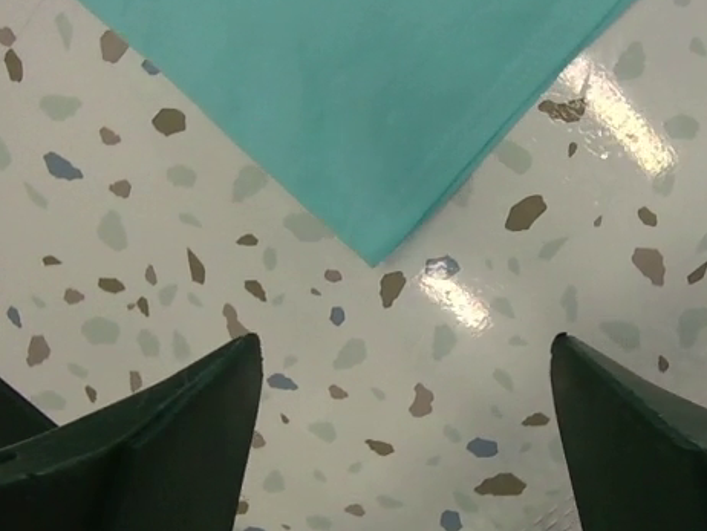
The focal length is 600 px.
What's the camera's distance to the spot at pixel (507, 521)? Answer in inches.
12.5
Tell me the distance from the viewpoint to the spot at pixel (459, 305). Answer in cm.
28.4
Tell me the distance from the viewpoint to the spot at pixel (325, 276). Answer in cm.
29.2
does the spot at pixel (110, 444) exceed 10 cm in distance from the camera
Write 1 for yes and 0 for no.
0
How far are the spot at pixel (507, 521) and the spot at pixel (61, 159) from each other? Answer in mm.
291
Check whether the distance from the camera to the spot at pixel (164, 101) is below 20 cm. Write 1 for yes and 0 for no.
0
